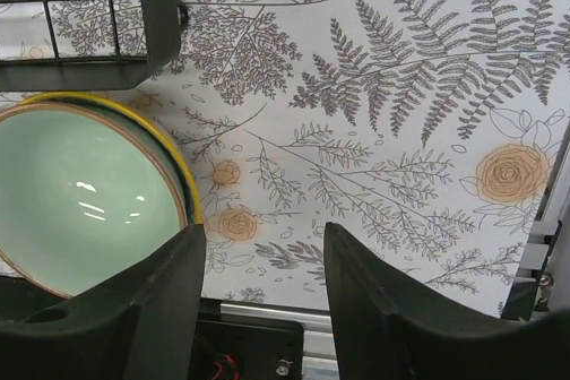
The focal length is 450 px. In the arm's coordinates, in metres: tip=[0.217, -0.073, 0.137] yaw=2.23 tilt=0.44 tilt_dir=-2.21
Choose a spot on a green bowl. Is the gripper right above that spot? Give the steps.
Green bowl: pixel (76, 198)
Spot straight below the gripper: (293, 113)
Offset right in the picture ~ -0.124 m
Offset up in the picture ~ -0.043 m
Picture right, in the arm's axes = (cos(yaw), sin(yaw)) = (cos(2.23), sin(2.23)) = (-0.612, 0.790)
Picture up, in the arm's axes = (-sin(yaw), cos(yaw)) = (-0.790, -0.612)
Move = offset right * picture right + offset up * picture up = -0.124 * (-0.612, 0.790) + (-0.043) * (-0.790, -0.612) = (0.110, -0.072) m
Target = tip + move = (0.217, -0.073) + (0.110, -0.072) = (0.327, -0.145) m
Distance to move = sqrt(0.110**2 + (-0.072)**2) = 0.131 m
Lined up (within 0.02 m)? 0.131 >= 0.02, so no
